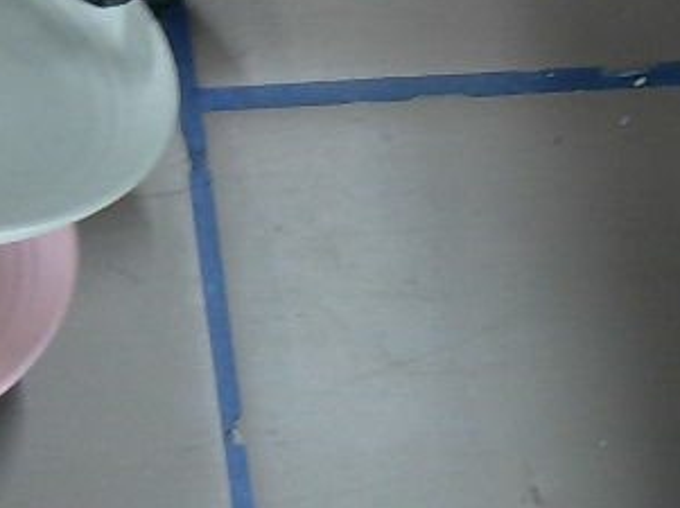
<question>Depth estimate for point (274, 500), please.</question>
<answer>50.4 centimeters</answer>
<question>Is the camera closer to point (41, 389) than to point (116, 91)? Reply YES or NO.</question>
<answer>NO</answer>
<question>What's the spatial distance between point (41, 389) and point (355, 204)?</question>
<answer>17.1 centimeters</answer>
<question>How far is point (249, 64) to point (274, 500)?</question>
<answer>20.4 centimeters</answer>
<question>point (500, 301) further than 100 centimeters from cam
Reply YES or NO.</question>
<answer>NO</answer>
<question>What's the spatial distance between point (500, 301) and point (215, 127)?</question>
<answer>14.6 centimeters</answer>
